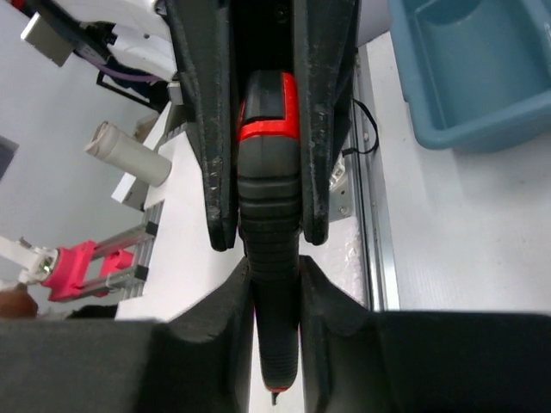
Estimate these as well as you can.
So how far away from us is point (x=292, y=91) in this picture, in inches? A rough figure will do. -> Approx. 4 in
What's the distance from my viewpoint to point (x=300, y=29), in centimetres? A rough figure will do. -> Approx. 9 cm
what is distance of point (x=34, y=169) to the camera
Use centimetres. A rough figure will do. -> Approx. 208 cm
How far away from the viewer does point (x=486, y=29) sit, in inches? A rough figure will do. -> Approx. 17 in
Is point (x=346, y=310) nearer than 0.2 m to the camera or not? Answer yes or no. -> Yes
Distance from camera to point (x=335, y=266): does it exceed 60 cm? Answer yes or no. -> No
